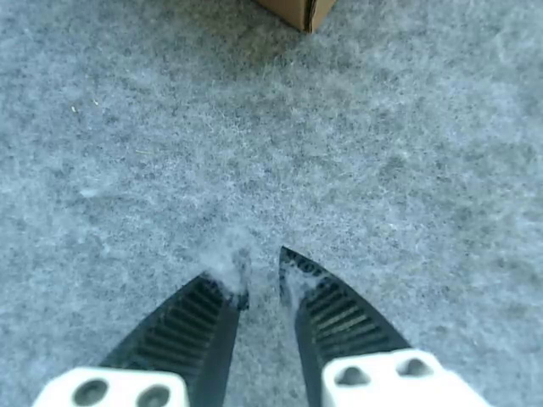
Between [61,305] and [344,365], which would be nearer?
[344,365]

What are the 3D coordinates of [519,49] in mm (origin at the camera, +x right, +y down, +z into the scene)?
(83, -51, 127)

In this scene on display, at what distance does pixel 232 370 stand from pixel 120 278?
0.050 metres

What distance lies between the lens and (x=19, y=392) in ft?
0.445

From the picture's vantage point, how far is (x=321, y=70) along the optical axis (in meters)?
0.132

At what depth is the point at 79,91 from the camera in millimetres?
138

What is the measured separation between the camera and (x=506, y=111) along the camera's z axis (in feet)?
0.414

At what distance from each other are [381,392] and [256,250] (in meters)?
0.069

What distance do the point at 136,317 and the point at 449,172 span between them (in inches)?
4.60

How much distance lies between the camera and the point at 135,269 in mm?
134

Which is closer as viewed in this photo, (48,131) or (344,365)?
(344,365)

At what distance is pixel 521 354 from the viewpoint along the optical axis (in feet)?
0.400

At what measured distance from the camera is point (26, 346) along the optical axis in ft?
0.446

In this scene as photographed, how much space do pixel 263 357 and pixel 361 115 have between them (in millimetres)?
88

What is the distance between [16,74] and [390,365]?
0.156 meters

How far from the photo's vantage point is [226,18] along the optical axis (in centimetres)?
13.5

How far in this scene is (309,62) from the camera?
5.20 inches

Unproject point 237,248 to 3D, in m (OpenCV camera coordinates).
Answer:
(-0.012, 0.016, 0.131)

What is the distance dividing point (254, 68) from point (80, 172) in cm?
7.2

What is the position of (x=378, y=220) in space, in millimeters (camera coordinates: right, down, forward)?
(36, 6, 128)
